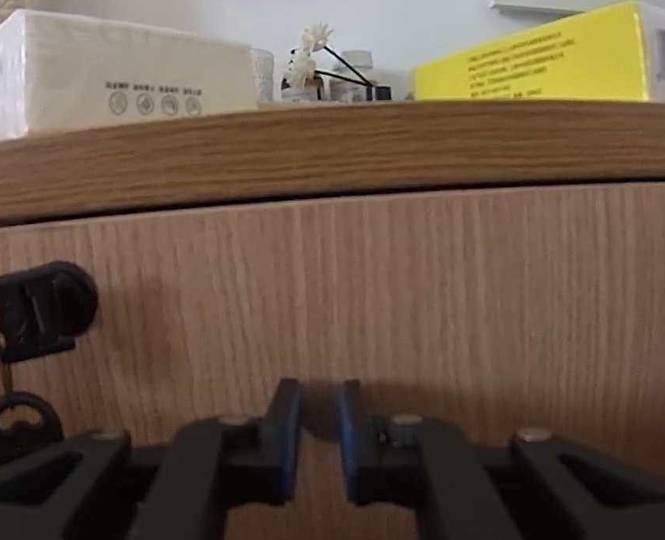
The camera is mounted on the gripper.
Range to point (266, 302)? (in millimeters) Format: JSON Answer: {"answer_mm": 162}
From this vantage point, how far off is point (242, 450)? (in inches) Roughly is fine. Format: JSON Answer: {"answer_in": 4}
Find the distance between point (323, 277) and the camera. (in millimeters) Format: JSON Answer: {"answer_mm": 161}
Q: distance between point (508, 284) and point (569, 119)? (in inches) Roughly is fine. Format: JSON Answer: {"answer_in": 2}
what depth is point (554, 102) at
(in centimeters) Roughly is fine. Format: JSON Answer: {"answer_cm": 17}
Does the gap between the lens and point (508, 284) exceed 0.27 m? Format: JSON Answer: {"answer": false}
